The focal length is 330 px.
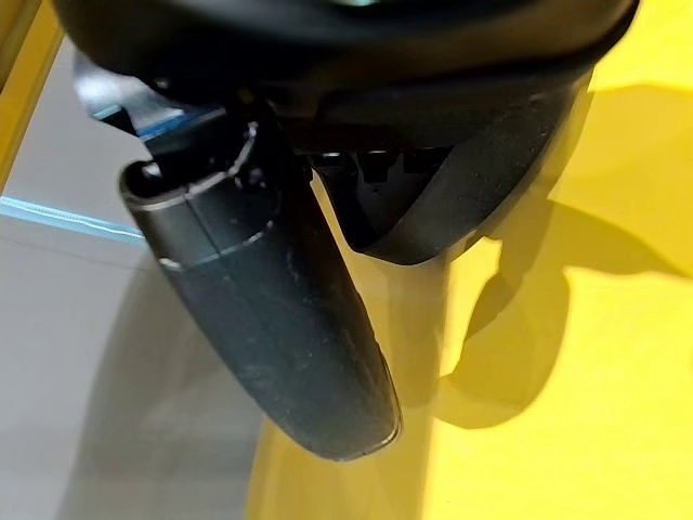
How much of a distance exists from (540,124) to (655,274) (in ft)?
0.212

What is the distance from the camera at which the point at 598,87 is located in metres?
0.124

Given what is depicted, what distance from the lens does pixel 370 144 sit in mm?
68

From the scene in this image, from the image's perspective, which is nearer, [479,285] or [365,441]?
[365,441]

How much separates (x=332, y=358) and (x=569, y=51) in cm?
6.6

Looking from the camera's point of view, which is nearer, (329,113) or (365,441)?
(329,113)

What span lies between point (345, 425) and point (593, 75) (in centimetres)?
15.7

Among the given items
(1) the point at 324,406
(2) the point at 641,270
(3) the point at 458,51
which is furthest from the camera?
(2) the point at 641,270

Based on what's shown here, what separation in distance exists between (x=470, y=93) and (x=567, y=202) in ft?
0.317

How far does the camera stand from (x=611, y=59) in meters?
0.124

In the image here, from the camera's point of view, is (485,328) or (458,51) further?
(485,328)

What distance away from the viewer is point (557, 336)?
0.121m

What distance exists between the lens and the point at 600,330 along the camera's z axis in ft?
0.364

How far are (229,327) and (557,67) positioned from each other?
2.68 inches

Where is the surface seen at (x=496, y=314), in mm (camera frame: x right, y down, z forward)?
(66, 19, 141)

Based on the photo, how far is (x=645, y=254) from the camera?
0.103 m

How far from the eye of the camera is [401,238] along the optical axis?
0.497 feet

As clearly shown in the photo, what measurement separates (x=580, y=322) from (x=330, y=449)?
0.098 meters

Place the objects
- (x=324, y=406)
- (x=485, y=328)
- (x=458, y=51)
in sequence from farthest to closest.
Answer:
1. (x=485, y=328)
2. (x=324, y=406)
3. (x=458, y=51)

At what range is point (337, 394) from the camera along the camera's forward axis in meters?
0.072

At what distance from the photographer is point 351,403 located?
76mm

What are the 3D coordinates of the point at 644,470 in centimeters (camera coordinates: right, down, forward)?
(8.8, 5.8, 9.3)

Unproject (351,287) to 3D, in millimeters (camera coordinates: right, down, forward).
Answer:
(1, 4, 73)
